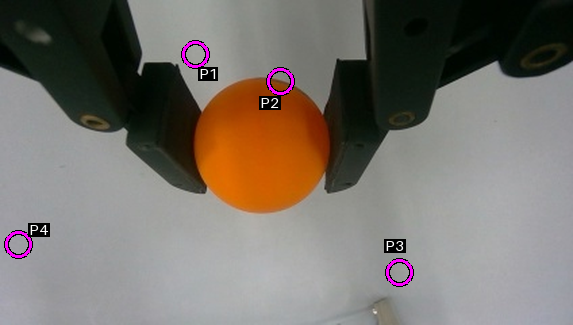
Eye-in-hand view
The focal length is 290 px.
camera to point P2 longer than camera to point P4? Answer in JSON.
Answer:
{"result": false}
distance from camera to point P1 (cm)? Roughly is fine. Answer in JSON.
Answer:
{"result_cm": 17}
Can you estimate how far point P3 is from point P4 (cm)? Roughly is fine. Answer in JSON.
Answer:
{"result_cm": 23}
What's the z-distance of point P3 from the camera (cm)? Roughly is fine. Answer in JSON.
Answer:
{"result_cm": 18}
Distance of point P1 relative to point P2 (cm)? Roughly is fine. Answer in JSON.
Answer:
{"result_cm": 10}
